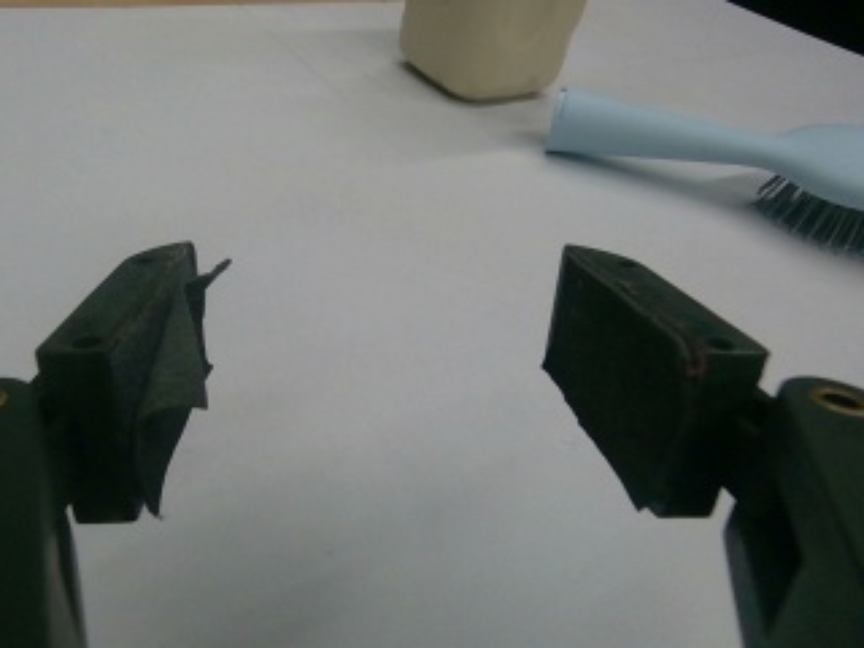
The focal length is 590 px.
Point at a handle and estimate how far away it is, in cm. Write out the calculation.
Position in the image: (600, 128)
Edge pixels: (555, 119), (773, 155)
Size in the image = sqrt((773 - 555)^2 + (155 - 119)^2) = 221 px
True size ≈ 10.0 cm
Depth = focal length * true size / size in the image = 590 * 10.0 / 221 = 26.7 cm
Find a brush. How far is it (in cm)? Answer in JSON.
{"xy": [838, 195], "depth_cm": 25.5}
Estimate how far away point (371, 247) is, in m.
0.23
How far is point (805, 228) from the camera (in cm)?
28.4
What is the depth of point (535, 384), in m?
0.18
